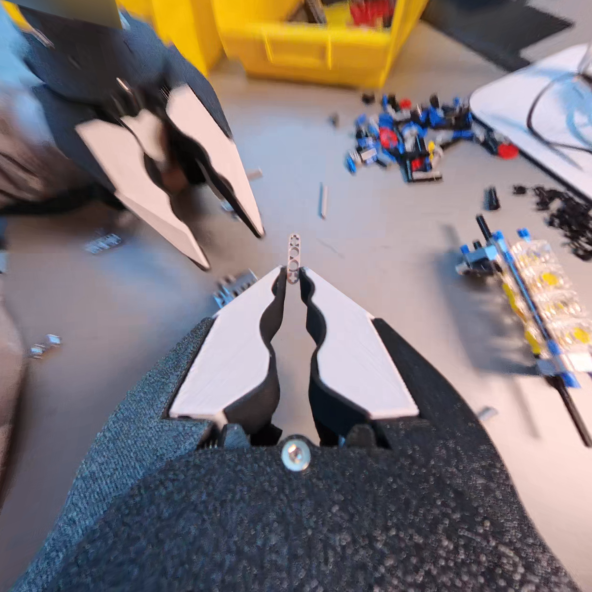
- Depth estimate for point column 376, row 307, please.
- ~190 millimetres
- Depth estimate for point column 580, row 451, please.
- ~139 millimetres
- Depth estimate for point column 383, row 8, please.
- ~337 millimetres
